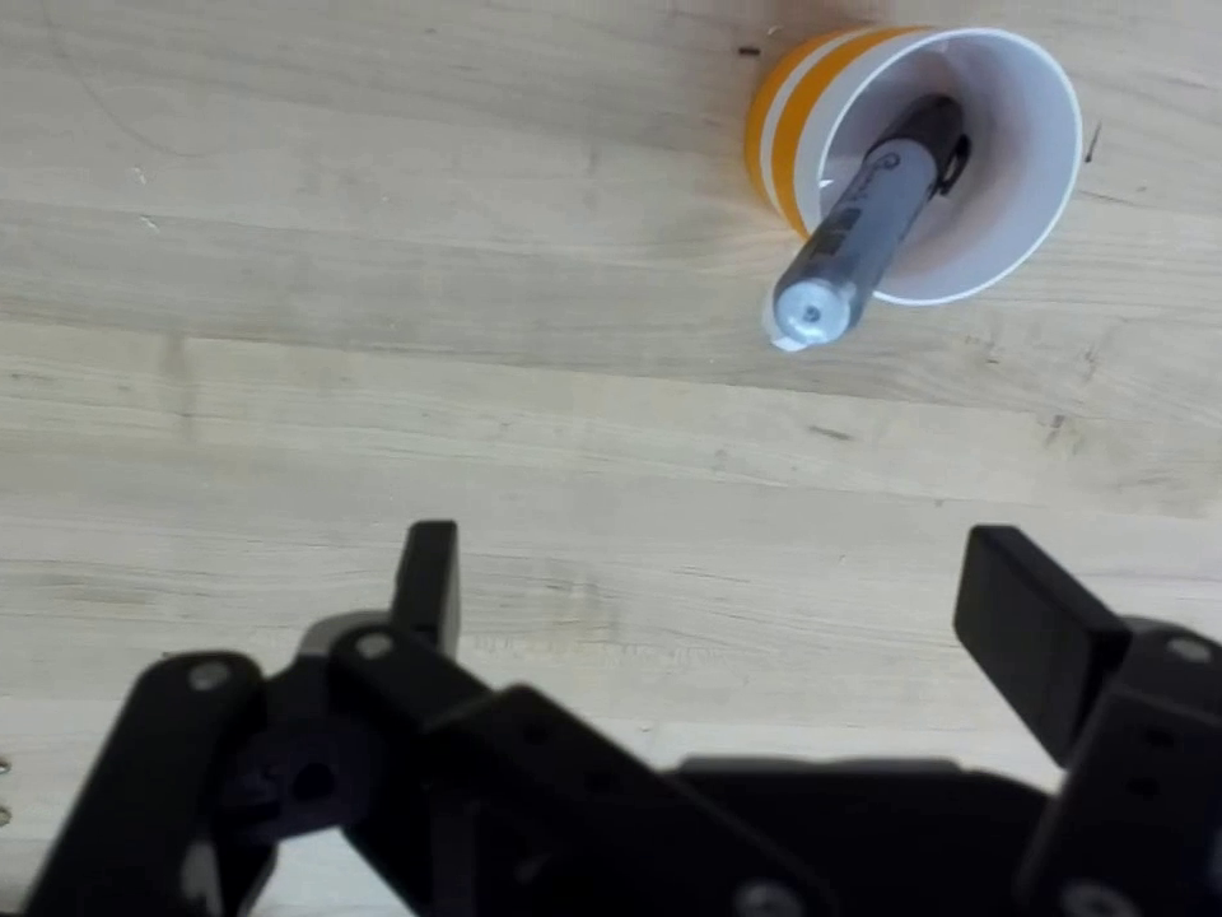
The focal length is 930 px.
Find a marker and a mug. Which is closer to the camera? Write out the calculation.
Marker: at (853, 234), depth ~ 22.4 cm
Mug: at (1011, 234), depth ~ 26.9 cm
Compare the depths: 22.4 < 26.9
Closer to the camera: marker
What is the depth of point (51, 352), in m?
0.334
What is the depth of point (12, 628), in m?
0.384
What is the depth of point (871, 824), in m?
0.089
